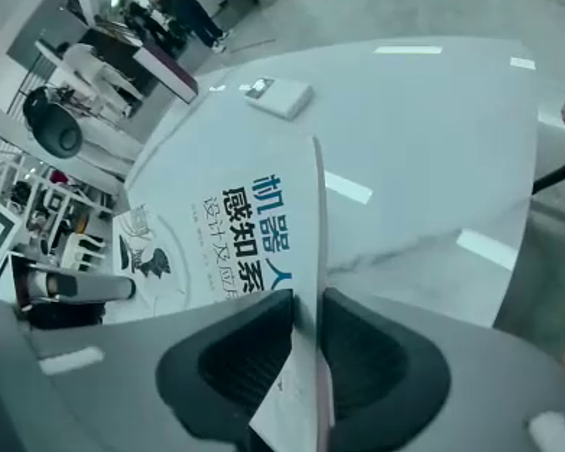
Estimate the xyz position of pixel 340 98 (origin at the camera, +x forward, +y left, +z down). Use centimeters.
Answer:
(23.9, -7.1, -16.0)

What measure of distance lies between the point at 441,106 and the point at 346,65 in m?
0.160

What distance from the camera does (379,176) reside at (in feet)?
0.611

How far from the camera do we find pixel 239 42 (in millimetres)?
1930

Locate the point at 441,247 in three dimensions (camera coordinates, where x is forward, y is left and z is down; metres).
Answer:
(0.142, -0.118, 0.021)

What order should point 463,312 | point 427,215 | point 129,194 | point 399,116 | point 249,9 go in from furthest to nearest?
1. point 249,9
2. point 129,194
3. point 399,116
4. point 427,215
5. point 463,312

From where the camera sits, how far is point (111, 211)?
2.511 meters

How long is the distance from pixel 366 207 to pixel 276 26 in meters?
2.268

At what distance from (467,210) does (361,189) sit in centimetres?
9.3

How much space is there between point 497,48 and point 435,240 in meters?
0.235

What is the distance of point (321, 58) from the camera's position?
28.6cm

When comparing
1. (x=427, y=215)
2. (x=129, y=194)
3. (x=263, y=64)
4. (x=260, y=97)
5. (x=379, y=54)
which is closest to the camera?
(x=427, y=215)

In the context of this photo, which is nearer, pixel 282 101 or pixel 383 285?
pixel 383 285

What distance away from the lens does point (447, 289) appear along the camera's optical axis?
0.133 meters

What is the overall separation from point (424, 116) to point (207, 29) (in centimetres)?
331.8

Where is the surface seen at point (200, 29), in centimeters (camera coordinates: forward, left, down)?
(209.9, 117.9, -248.3)

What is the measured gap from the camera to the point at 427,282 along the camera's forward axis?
0.469ft

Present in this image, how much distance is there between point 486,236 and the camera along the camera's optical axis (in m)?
0.122

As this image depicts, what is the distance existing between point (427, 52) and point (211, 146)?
0.392 m

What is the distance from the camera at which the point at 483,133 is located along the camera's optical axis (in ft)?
0.430

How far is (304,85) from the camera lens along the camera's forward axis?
0.259 m

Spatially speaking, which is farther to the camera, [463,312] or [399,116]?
[399,116]

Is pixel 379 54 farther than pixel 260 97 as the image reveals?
No
